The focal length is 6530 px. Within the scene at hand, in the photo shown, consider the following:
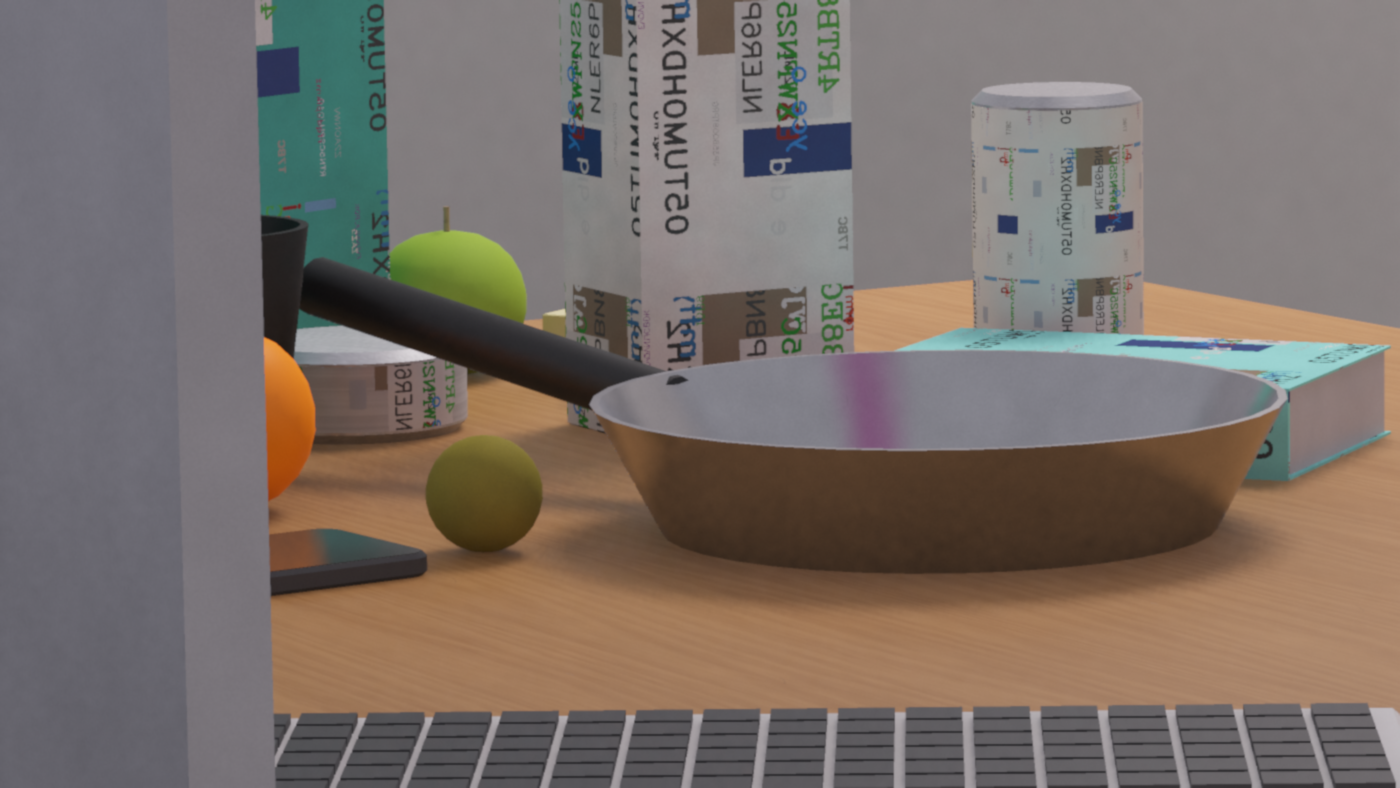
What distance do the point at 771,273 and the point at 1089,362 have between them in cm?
16.9

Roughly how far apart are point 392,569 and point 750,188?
13.70 inches

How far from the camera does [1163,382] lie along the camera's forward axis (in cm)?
232.5

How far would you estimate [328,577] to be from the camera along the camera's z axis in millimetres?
2148

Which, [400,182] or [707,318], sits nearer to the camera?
[707,318]

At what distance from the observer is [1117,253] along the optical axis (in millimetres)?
2512

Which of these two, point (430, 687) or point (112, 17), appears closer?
point (112, 17)

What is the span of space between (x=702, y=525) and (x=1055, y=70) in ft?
11.630

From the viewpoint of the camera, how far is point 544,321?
264.8cm

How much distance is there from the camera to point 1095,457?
2.144 meters

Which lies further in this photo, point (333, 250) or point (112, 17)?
point (333, 250)

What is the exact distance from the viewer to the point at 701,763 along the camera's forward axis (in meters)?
1.769

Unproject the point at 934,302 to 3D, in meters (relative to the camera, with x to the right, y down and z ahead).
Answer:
(0.102, -0.040, 2.846)

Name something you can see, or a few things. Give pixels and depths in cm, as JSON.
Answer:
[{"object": "can", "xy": [1058, 208], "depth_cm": 250.2}, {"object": "pan", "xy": [875, 410], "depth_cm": 235.4}]

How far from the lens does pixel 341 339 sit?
8.189 ft

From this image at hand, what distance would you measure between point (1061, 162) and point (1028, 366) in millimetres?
164

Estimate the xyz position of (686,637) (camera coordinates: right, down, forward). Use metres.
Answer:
(-0.004, 0.077, 2.052)

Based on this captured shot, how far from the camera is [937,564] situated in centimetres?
215.8
